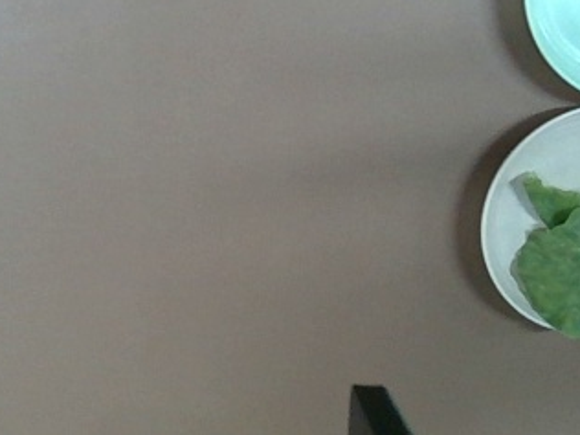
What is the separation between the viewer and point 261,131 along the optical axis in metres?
0.581

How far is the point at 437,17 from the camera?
578 mm

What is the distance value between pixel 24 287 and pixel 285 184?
237 millimetres

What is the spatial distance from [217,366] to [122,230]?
0.150 metres

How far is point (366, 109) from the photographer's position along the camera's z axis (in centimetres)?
59.1

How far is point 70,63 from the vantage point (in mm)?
538

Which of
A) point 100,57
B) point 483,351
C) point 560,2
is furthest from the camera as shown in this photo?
point 483,351

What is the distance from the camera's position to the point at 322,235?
24.30 inches

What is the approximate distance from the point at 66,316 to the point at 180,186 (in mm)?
151

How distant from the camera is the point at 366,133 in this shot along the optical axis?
23.50 inches

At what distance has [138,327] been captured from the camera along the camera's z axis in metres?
0.614

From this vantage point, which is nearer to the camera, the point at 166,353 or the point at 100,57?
the point at 100,57

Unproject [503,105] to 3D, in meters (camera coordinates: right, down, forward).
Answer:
(0.174, -0.093, 0.610)

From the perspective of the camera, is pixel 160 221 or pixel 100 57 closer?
pixel 100 57

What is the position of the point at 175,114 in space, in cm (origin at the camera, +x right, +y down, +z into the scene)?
(-9.3, -8.3, 56.5)

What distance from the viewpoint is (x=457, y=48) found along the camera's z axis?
1.932ft

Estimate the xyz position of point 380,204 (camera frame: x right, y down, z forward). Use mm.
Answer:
(74, -12, 618)

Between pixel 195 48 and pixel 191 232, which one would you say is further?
pixel 191 232

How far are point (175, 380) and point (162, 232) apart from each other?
0.138 metres

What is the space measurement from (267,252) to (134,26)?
8.59 inches

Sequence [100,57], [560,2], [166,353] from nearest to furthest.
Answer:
[100,57] < [560,2] < [166,353]

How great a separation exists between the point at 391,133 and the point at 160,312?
0.247 meters

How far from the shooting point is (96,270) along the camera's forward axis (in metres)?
0.593
